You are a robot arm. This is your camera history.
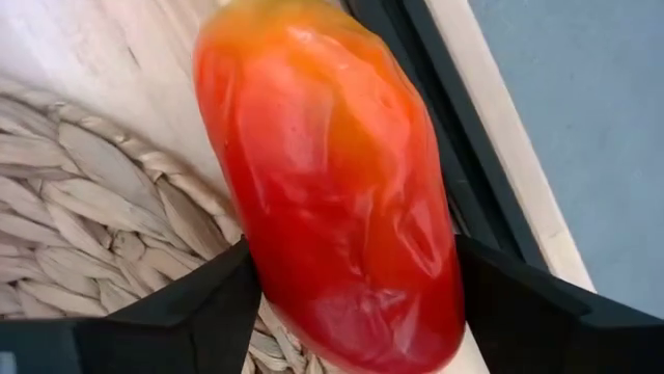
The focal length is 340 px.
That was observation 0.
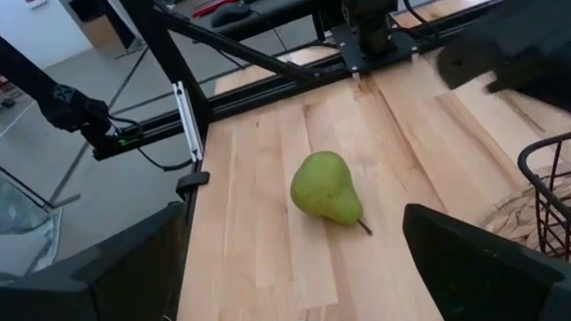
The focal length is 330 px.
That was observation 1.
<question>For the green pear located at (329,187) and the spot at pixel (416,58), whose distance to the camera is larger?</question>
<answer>the spot at pixel (416,58)</answer>
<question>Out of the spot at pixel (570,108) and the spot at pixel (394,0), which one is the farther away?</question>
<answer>the spot at pixel (394,0)</answer>
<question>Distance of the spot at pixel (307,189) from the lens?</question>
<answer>38.1 centimetres</answer>
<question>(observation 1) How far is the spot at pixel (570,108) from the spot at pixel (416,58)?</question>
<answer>46.5 centimetres</answer>
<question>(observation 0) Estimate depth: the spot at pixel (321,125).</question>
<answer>7.3 centimetres</answer>
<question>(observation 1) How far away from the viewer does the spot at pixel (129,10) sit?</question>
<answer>50.5 centimetres</answer>
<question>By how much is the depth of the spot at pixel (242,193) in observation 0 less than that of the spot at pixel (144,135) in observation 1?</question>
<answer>60.4 centimetres</answer>
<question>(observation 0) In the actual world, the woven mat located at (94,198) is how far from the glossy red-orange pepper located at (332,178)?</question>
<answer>9.9 centimetres</answer>
